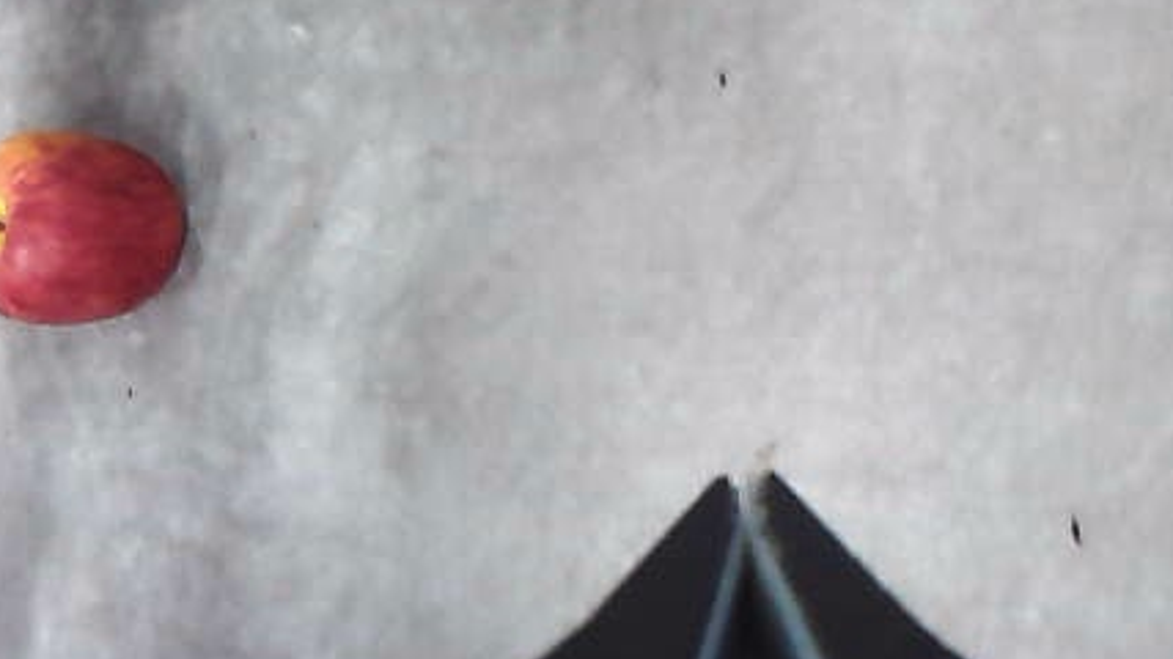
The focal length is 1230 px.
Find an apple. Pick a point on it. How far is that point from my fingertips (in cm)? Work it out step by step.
Where the fingertips would meet: at (751, 506), depth ≈ 13.4 cm
Apple: at (75, 218), depth ≈ 45.0 cm
Forward = object depth − fingertip depth = 45.0 − 13.4 = 31.6 cm
Right of the fingertips ≈ -24.5 cm
Down from the fingertips ≈ -4.4 cm
Straight-line distance = √(forward² + right² + down²) = √(31.6² + (-24.5)² + (-4.4)²) = 40.2 cm
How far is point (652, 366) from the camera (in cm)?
37.8
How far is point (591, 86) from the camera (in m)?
0.398
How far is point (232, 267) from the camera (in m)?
0.483
